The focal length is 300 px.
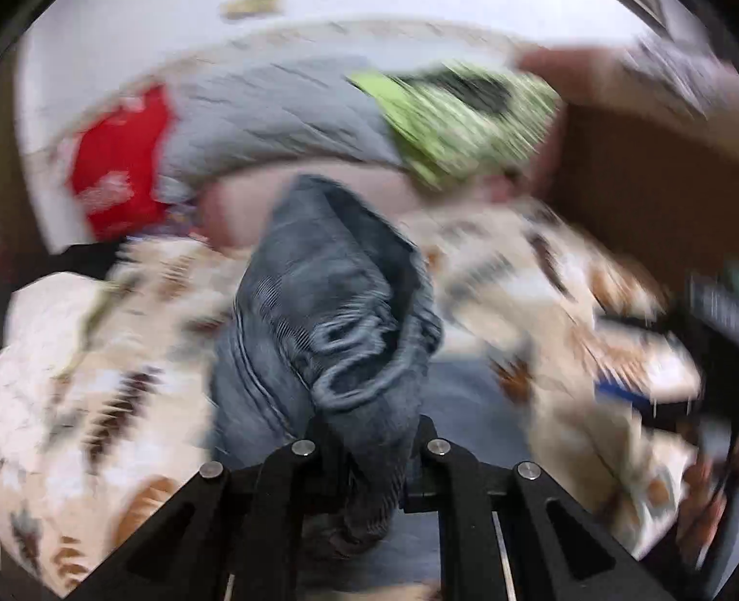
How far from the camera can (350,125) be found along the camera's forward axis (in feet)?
1.877

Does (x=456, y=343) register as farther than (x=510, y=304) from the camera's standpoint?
No

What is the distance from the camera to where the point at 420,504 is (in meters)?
0.066

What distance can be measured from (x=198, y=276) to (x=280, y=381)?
50.5cm

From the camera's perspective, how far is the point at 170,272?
526 millimetres

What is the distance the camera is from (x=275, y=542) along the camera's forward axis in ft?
0.141

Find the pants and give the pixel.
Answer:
(338, 296)

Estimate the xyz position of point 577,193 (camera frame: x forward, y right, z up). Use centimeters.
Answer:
(62.6, 56.2, 29.8)

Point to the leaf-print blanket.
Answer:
(91, 379)

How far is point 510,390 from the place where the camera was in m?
0.271

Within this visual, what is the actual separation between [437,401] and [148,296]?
504mm

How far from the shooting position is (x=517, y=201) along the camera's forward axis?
71.6 centimetres

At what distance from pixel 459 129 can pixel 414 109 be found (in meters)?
0.108

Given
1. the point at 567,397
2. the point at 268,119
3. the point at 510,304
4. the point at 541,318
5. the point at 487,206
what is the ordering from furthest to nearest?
1. the point at 487,206
2. the point at 268,119
3. the point at 510,304
4. the point at 541,318
5. the point at 567,397

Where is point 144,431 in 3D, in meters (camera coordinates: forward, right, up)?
(0.240, -0.254, -0.144)

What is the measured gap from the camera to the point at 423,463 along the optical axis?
0.075 m

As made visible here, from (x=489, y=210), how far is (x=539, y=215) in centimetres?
13.4

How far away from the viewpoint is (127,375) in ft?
0.963

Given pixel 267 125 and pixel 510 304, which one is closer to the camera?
pixel 510 304
